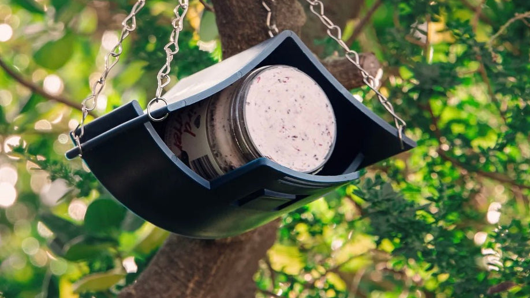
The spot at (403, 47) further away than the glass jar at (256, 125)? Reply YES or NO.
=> YES
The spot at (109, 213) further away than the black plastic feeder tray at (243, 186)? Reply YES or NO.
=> YES
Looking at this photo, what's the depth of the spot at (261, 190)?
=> Around 83.1 cm.
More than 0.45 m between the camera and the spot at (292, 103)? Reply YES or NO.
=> YES
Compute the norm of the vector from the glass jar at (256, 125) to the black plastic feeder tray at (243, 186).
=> They're about 4.4 cm apart.
